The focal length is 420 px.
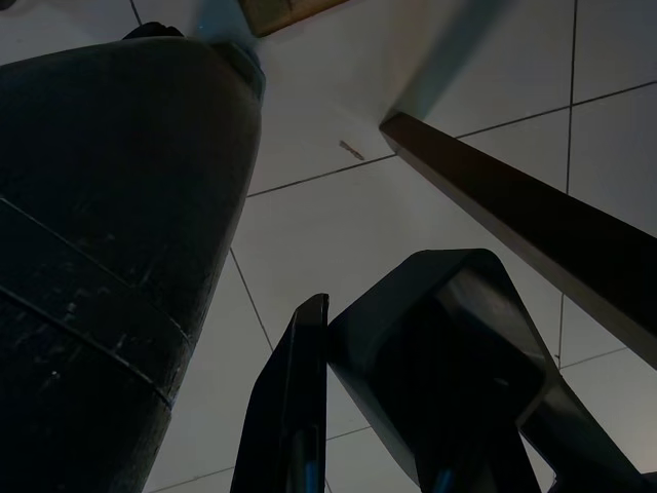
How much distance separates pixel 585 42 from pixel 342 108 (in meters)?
0.351

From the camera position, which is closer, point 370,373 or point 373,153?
point 370,373

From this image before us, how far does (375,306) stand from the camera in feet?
0.327

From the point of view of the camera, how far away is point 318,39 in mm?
535

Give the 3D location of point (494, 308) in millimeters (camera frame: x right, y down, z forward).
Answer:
(39, 16, 96)

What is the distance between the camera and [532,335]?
0.328ft

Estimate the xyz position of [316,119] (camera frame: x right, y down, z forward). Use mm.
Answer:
(-15, -164, 574)

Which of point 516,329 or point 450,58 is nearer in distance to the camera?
point 516,329

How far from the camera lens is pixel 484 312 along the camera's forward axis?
0.311 ft

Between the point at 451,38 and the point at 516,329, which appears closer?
the point at 516,329

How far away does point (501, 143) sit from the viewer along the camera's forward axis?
0.612 m

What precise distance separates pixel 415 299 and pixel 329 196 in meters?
0.534

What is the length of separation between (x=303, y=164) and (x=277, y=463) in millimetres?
549

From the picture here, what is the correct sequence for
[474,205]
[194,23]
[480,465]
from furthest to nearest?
[194,23] > [474,205] > [480,465]

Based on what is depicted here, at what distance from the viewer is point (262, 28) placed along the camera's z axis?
51.3 cm

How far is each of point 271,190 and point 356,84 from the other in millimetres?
188

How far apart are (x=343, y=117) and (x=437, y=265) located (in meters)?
0.508

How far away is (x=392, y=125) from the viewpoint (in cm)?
56.0

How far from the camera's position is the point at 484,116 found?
597 mm

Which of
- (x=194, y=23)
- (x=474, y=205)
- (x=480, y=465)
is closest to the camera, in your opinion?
(x=480, y=465)

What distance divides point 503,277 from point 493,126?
0.570 metres

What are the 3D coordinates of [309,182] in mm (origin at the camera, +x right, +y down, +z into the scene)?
(-27, -82, 607)

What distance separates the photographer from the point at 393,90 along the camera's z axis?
57.0 cm
